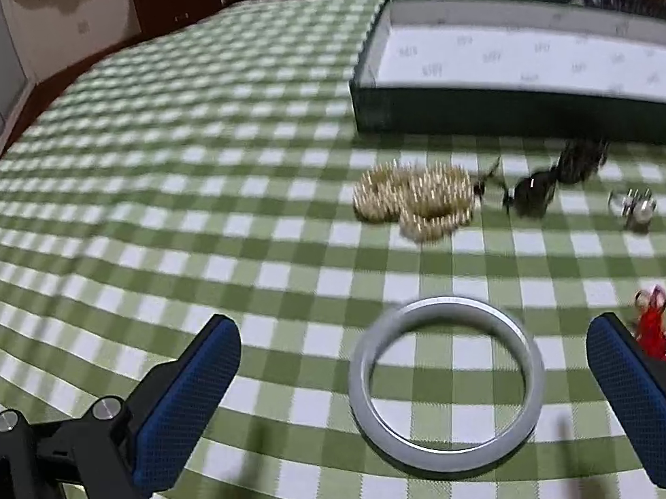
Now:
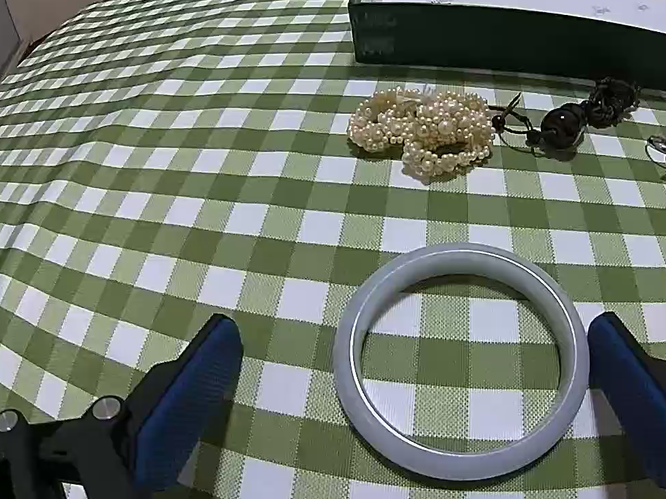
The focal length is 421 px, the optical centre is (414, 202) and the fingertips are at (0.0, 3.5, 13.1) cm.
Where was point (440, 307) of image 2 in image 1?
[430, 344]
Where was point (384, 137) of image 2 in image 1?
[383, 206]
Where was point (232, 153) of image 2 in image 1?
[257, 219]
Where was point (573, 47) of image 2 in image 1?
[548, 113]
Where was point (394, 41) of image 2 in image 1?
[390, 116]
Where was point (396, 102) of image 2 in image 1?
[392, 175]
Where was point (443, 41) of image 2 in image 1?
[433, 114]
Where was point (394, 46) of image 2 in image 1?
[390, 121]
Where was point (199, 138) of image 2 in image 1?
[227, 204]
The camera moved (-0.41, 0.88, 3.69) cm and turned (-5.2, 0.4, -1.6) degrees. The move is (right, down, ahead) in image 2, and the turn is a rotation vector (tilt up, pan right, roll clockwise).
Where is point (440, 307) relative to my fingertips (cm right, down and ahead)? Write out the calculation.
Same point in image 1: (430, 344)
Lens distortion: small
Without the rotation = (430, 344) rotated by (5.2, -0.4, 1.6) degrees = (423, 303)
Shift in x = 423 - 440 = -17 px
Pixels from centre = 423 - 414 = 9 px
Depth = (focal length · move right - pixels from centre · move ahead) / shift = (421 · (-0.41) - 9 · 3.69) / (-17) = (-172.61 - 33.21) / (-17) = -205.82 / (-17) = 12.1 cm
Right of the camera = (x - centre x) · depth / focal length = (440 - 414) · 12.1 / 421 = 0.7 cm
Down from the camera = (y - centre y) · depth / focal length = (307 - 202) · 12.1 / 421 = 3.0 cm
From the fingertips = (right, down, depth) - fingertips = (0.7, 3.0, 12.1) - (0.0, 3.5, 13.1) = (0.7, -0.5, -1.0) cm
Between the fingers? yes
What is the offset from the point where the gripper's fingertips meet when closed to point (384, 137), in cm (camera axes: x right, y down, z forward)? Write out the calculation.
Same point in image 1: (383, 206)
Lens distortion: small
Without the rotation = (383, 206) rotated by (5.2, -0.4, 1.6) degrees = (380, 167)
Shift in y = 167 - 137 = 30 px
Pixels from centre = 167 - 202 = -35 px
Depth = (focal length · move down - pixels from centre · move ahead) / shift = (421 · 0.88 - (-35) · 3.69) / 30 = (370.48 - (-129.15)) / 30 = 499.63 / 30 = 16.7 cm
Right of the camera = (x - centre x) · depth / focal length = (384 - 414) · 16.7 / 421 = -1.2 cm
Down from the camera = (y - centre y) · depth / focal length = (137 - 202) · 16.7 / 421 = -2.6 cm
From the fingertips = (right, down, depth) - fingertips = (-1.2, -2.6, 16.7) - (0.0, 3.5, 13.1) = (-1.2, -6.1, 3.6) cm
Between the fingers? no
